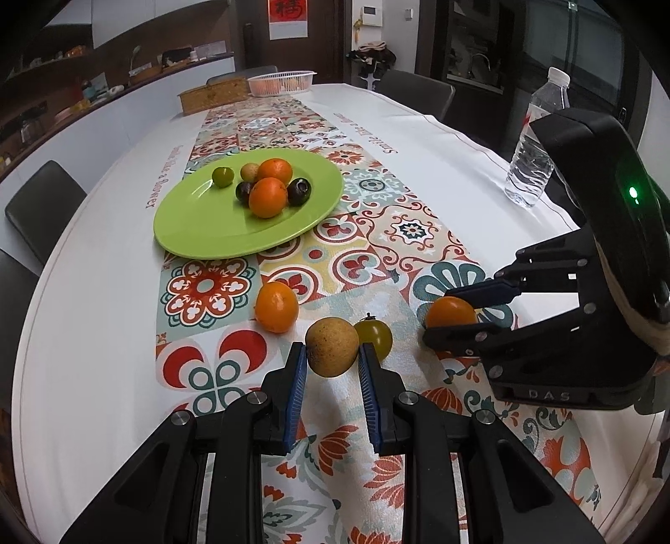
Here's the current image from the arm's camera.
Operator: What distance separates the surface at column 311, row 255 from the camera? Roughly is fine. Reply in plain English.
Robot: Looking through the camera, the surface at column 311, row 255 is about 22 cm away.
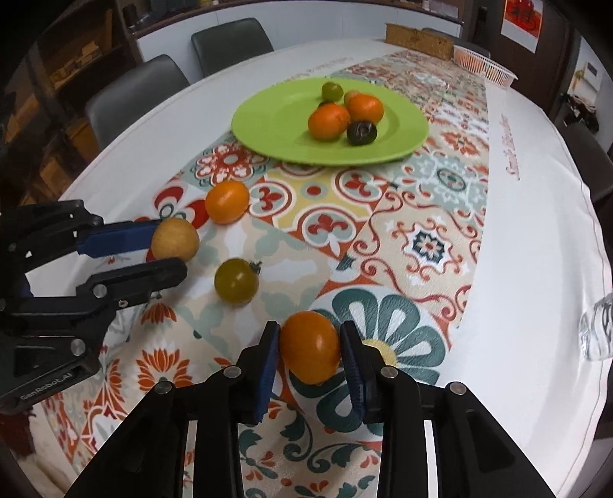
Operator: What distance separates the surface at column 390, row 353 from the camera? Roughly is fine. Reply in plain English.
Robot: Looking through the camera, the surface at column 390, row 353 is about 13 cm away.
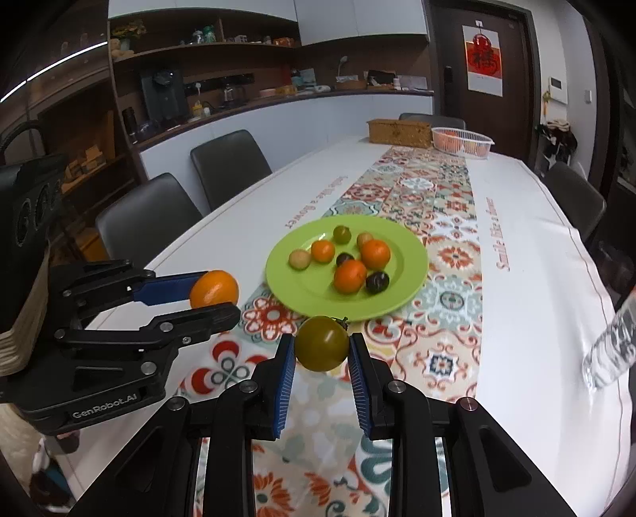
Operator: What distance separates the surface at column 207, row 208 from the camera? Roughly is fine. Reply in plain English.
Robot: Looking through the camera, the surface at column 207, row 208 is about 103 cm away.
